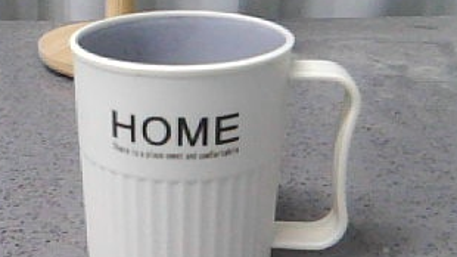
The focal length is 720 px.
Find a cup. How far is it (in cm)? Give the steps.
Pixel: (186, 164)
Opposite edges: (80, 165), (350, 147)
Size in the image = √((350 - 80)² + (165 - 147)²) = 271 px
True size ≈ 9.9 cm
Depth = focal length × true size / size in the image = 720 × 9.9 / 271 = 26.3 cm
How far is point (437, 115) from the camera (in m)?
0.43
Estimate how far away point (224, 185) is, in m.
0.25
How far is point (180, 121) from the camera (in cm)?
23.3
